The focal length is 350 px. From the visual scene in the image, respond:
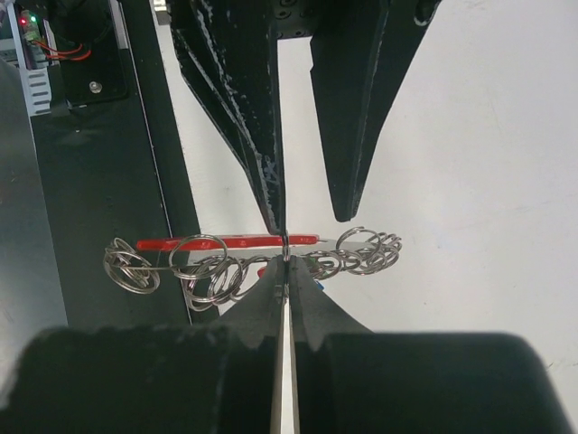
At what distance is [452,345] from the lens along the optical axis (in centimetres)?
3.3

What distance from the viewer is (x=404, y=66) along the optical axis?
4.45 inches

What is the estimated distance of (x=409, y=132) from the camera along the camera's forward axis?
486 mm

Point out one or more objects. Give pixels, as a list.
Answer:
- keyring (227, 242)

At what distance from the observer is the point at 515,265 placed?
49.0cm

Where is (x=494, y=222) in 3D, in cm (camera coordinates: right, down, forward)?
(28.7, 0.2, 49.2)

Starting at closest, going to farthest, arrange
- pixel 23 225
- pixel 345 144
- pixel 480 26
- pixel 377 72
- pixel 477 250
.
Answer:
pixel 377 72
pixel 345 144
pixel 23 225
pixel 477 250
pixel 480 26

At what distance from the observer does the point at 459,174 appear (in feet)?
1.612

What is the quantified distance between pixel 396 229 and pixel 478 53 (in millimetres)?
298

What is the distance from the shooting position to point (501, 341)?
3.4 cm

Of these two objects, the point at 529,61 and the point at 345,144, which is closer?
the point at 345,144

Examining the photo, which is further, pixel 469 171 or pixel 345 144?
pixel 469 171

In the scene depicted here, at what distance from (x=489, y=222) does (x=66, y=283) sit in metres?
0.544

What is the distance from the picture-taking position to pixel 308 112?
0.466 m

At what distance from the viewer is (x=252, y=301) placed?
95mm

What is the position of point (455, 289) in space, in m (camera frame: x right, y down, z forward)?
(0.223, 0.092, 0.472)

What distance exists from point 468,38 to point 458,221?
0.276m

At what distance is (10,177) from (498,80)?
661mm
